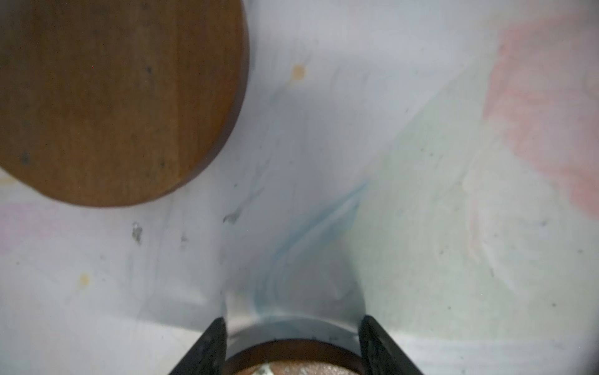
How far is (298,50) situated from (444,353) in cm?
13.9

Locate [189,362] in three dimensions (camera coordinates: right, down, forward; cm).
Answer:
(-3.4, 4.8, 6.9)

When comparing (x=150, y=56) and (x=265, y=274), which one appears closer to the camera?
(x=150, y=56)

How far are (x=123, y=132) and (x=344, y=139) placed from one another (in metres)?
0.082

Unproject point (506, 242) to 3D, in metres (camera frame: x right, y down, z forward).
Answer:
(0.092, 0.015, 0.089)

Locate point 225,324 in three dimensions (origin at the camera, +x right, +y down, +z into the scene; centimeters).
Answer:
(-3.0, 5.1, 9.6)

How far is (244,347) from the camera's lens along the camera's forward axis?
3.87 inches

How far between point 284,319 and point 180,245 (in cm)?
5.5

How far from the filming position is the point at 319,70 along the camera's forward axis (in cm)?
8.0

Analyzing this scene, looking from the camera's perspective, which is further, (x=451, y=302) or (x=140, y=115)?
(x=451, y=302)

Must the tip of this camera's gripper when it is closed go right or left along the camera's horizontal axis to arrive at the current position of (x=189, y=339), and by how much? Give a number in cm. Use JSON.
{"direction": "left", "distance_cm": 4.7}

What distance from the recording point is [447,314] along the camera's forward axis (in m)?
0.095

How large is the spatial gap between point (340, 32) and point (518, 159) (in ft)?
0.277

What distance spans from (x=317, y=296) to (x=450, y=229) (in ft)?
0.205

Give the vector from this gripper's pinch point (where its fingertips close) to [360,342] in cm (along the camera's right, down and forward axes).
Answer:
(3.2, 0.7, 0.1)

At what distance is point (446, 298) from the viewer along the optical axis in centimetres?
9.4

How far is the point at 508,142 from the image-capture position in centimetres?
8.3

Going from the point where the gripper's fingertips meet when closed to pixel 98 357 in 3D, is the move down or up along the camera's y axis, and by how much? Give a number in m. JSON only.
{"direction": "down", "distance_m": 0.019}

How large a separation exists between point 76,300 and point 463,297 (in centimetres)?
17.7

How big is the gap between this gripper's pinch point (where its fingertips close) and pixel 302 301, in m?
0.012

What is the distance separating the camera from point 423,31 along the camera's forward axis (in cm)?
7.7

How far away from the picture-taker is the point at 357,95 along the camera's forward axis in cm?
8.1

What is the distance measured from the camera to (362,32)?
3.06 inches

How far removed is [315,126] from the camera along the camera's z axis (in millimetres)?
83
